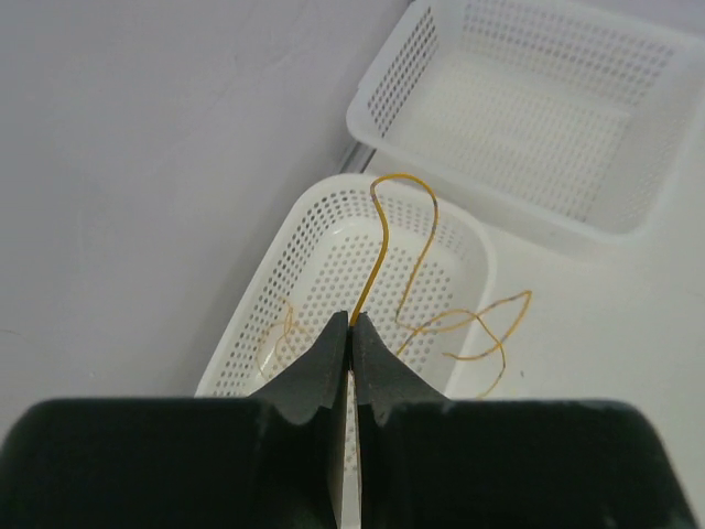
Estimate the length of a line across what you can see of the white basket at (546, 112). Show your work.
True size ≈ 35.0 cm
Edge pixels: (380, 53), (674, 161)
Size in pixels = √((674 - 380)² + (161 - 53)²) = 313 px
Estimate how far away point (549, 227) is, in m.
0.450
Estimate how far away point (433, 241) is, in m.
0.537
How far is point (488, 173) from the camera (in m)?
0.561
